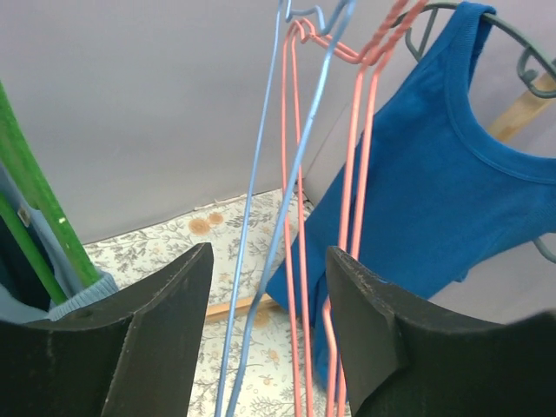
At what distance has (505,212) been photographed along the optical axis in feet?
1.098

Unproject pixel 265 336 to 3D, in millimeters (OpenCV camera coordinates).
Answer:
(-9, 206, 561)

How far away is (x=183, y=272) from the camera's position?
0.108m

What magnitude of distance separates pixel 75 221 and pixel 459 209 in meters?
0.536

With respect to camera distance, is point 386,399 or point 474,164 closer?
point 386,399

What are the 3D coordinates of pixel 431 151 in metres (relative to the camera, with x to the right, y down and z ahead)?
(0.190, -0.071, 0.402)

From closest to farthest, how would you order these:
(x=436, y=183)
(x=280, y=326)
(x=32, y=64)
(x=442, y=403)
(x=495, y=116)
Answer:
(x=442, y=403) < (x=32, y=64) < (x=436, y=183) < (x=495, y=116) < (x=280, y=326)

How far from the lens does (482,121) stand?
19.57 inches

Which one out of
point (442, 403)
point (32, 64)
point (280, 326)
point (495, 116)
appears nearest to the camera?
point (442, 403)

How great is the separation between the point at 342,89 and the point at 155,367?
67.9 centimetres

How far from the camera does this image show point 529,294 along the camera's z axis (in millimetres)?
506

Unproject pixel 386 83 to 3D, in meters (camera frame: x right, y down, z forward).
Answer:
(0.211, -0.234, 0.621)

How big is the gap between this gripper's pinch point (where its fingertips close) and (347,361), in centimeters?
5.7

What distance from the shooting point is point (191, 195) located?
655mm

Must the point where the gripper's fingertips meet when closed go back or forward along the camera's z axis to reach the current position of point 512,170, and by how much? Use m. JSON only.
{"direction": "forward", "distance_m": 0.184}

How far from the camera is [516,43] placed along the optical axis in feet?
1.474

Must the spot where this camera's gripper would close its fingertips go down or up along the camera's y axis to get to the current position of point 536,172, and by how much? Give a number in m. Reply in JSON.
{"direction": "up", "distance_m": 0.055}

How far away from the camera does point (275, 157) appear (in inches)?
28.79

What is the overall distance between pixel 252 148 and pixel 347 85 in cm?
22.8

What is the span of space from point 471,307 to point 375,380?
2.003 feet

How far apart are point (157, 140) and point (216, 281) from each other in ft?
0.838

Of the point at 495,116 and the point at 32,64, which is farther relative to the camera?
the point at 495,116

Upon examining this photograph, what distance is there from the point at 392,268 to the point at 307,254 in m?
0.150

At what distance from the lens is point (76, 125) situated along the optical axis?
41.7 centimetres

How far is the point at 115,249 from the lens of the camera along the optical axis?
566mm

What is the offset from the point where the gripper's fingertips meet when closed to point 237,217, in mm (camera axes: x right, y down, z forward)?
(-67, -6, 551)

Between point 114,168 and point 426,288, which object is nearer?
point 426,288
